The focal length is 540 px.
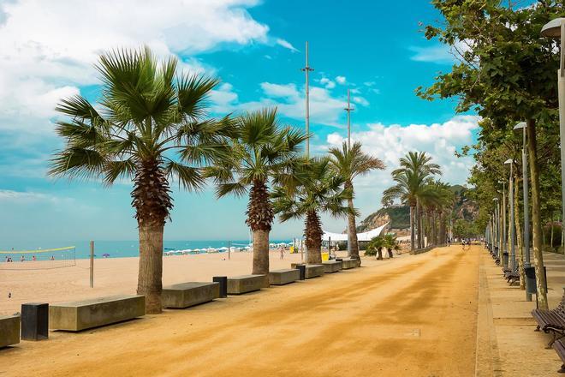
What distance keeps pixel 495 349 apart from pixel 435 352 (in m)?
0.99

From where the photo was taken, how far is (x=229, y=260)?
5662 centimetres

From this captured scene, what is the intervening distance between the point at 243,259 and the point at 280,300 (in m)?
42.9

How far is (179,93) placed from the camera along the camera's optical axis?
14234 millimetres

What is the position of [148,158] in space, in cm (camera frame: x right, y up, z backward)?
(-355, 78, -1433)

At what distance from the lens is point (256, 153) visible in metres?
21.3

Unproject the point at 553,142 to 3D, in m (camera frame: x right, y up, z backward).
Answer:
(9.63, 1.63, -19.19)

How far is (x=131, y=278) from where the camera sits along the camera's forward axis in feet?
98.0

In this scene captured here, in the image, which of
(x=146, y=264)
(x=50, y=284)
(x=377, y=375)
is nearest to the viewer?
(x=377, y=375)

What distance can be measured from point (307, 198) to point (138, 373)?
74.7 ft

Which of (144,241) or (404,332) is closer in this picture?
(404,332)

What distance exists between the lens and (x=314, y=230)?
98.4ft

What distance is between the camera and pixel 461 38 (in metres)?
12.3

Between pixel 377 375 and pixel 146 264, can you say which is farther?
pixel 146 264

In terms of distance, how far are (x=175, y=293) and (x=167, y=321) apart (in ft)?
7.44

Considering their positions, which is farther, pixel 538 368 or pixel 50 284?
pixel 50 284

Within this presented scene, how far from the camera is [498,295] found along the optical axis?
17.5m

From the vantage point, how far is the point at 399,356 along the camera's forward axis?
851 centimetres

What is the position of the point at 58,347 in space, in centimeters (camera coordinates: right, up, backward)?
(-404, -286, -974)

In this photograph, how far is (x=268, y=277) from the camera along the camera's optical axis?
72.0 feet

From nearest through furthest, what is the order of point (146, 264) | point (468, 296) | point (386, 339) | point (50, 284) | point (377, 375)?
point (377, 375)
point (386, 339)
point (146, 264)
point (468, 296)
point (50, 284)

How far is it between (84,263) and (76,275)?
62.2ft

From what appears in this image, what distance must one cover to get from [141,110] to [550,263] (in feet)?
104
